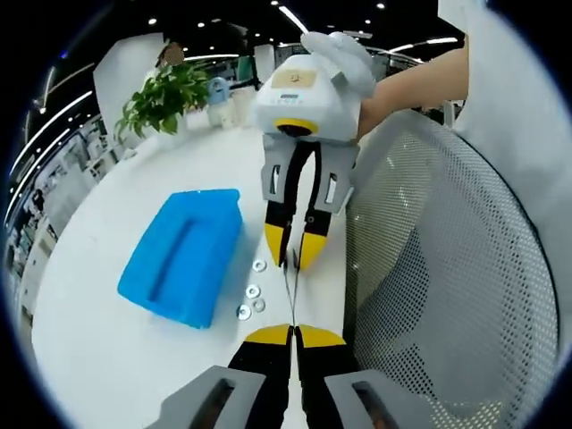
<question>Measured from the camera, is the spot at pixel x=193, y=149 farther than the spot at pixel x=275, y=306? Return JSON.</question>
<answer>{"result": true}</answer>
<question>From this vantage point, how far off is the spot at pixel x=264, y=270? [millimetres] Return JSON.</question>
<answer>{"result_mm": 209}</answer>
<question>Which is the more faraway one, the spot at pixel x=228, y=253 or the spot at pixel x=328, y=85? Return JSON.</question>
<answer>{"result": "spot at pixel x=228, y=253"}</answer>
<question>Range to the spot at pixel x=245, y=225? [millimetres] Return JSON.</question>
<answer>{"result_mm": 256}</answer>
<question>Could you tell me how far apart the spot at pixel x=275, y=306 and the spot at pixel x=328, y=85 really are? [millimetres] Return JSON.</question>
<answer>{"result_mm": 189}</answer>
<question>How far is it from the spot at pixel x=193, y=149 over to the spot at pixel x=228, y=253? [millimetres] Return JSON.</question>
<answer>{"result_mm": 454}</answer>
